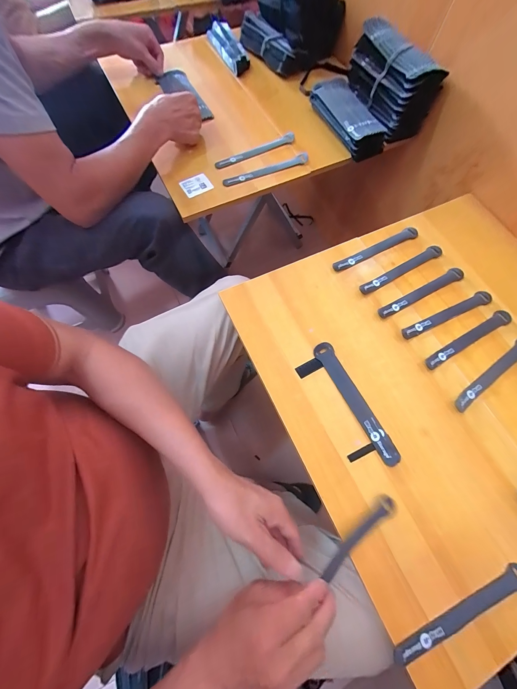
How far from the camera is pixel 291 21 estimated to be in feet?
2.097

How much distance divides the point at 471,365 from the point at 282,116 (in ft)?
2.413

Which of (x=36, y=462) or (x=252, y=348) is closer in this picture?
(x=36, y=462)

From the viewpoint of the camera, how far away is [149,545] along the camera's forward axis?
1.043 ft

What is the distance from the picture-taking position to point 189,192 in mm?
547

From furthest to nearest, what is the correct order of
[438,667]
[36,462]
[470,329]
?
[470,329] > [438,667] > [36,462]

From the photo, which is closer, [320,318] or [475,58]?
[320,318]

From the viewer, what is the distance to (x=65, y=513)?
0.785 ft

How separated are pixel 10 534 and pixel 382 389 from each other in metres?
0.447

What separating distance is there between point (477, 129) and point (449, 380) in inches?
22.41

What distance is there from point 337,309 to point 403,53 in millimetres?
567

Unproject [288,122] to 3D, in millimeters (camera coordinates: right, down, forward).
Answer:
(78, -572, 666)

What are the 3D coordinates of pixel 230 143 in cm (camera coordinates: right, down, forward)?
(-7.2, -50.9, 65.5)

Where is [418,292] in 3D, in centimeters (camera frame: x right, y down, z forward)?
(29.5, -9.6, 47.6)

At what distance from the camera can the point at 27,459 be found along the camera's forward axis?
8.94 inches

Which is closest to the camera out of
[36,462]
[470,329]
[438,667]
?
[36,462]

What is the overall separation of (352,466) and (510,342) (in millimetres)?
353

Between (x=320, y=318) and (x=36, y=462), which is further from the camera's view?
(x=320, y=318)

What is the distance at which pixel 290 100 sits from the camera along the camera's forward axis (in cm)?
68.0

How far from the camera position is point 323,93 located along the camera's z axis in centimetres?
60.5

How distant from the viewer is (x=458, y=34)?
1.556 feet

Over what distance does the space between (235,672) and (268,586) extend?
67 mm

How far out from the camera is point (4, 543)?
0.632 ft
